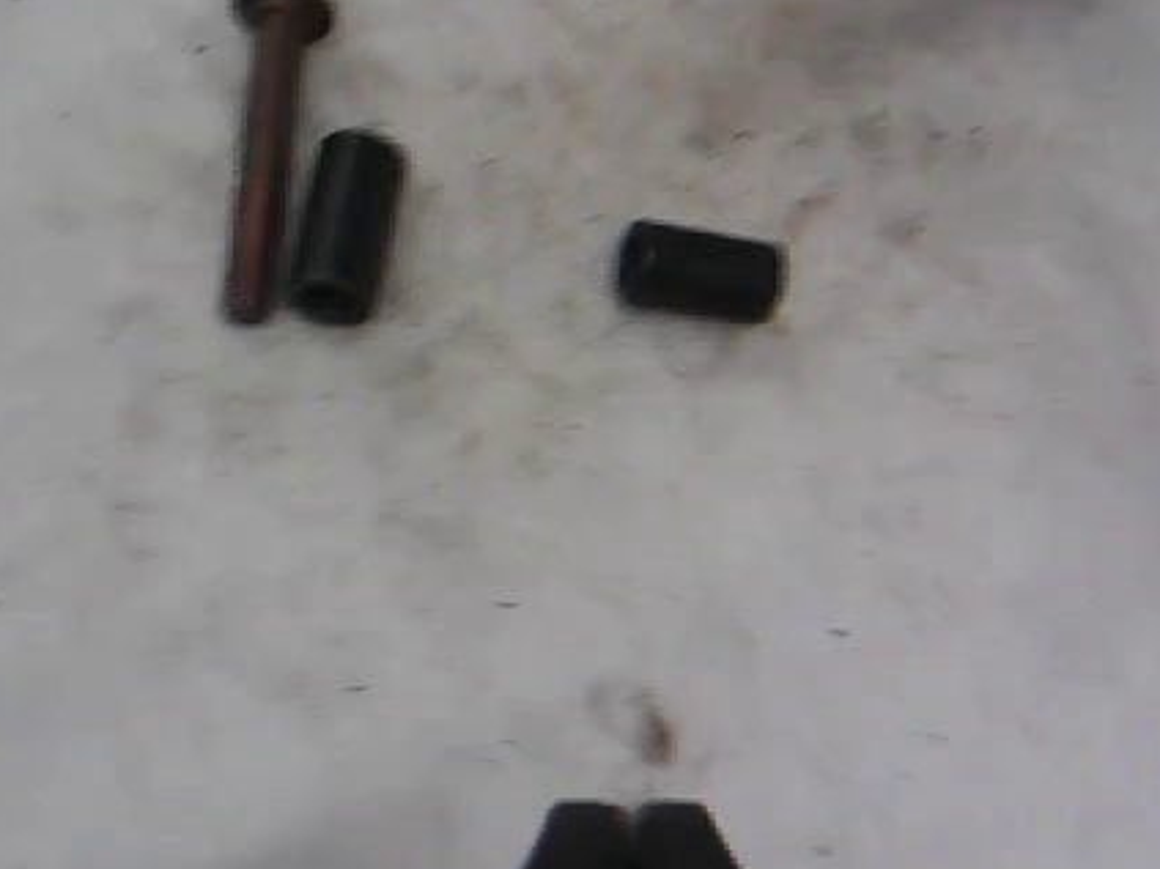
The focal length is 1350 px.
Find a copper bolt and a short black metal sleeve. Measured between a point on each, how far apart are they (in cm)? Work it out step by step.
Copper bolt: pixel (283, 9), depth ≈ 27.6 cm
Short black metal sleeve: pixel (338, 256), depth ≈ 26.1 cm
Gap across the image ≈ 5.4 cm
Depth gap = 27.6 - 26.1 = 1.5 cm
Distance = sqrt(gap across the image^2 + depth gap^2) = sqrt(5.4^2 + 1.5^2) = 5.6 cm
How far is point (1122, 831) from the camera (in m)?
0.305
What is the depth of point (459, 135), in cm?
29.5
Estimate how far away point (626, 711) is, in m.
0.268
